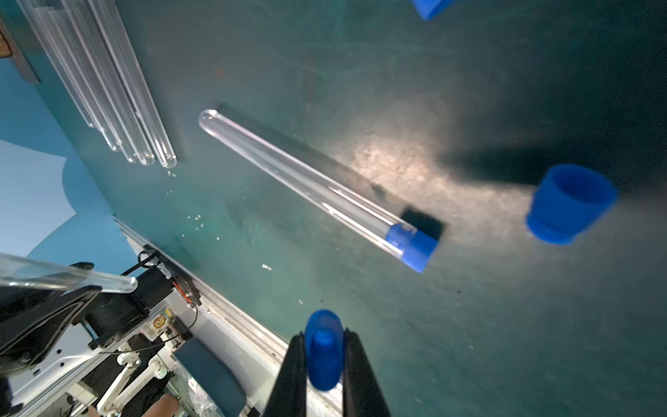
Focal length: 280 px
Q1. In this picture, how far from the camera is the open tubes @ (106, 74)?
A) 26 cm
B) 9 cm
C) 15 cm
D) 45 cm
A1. A)

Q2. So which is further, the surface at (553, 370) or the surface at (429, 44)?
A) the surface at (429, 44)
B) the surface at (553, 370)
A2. B)

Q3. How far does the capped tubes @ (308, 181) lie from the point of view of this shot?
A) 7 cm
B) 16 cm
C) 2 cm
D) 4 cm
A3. B)

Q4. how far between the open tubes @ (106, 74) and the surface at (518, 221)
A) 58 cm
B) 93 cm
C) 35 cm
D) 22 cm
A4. C)

